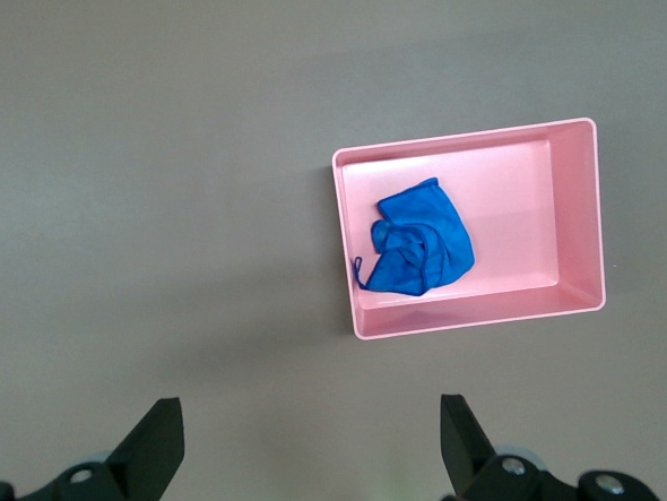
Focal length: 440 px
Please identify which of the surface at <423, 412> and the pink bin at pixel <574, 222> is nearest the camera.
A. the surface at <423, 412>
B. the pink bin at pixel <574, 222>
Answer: B
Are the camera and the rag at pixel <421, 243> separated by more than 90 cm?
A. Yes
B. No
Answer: B
